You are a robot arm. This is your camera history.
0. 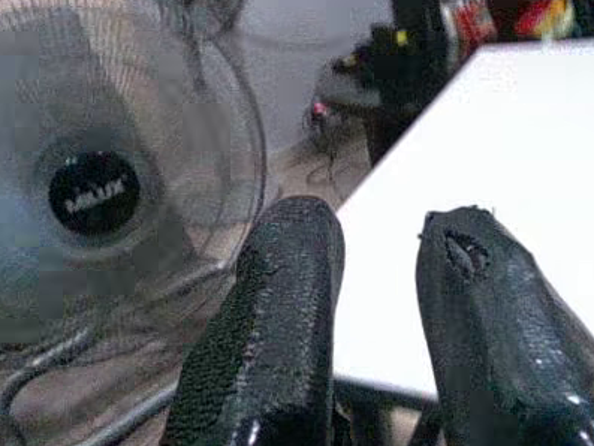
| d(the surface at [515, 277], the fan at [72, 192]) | 24.1 inches |
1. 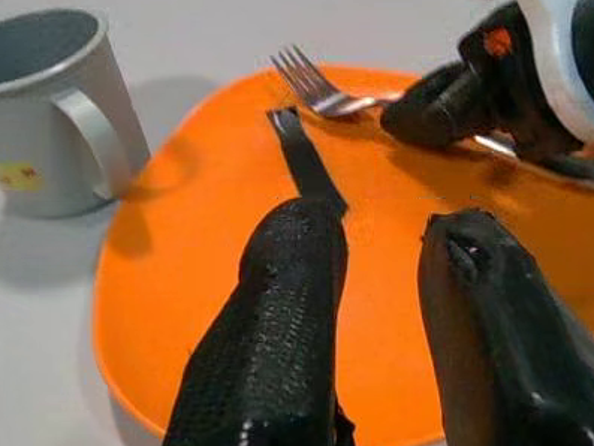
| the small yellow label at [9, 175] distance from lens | 11.3 inches |
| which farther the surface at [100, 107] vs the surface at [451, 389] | the surface at [100, 107] |
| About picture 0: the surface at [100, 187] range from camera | 25.1 inches |
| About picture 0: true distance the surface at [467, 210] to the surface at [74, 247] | 24.5 inches |
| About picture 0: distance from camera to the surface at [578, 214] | 16.7 inches |
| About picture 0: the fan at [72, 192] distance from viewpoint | 24.7 inches |
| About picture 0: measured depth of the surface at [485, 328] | 2.6 inches |
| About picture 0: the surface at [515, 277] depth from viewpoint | 2.7 inches |
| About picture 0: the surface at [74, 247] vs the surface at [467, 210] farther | the surface at [74, 247] |
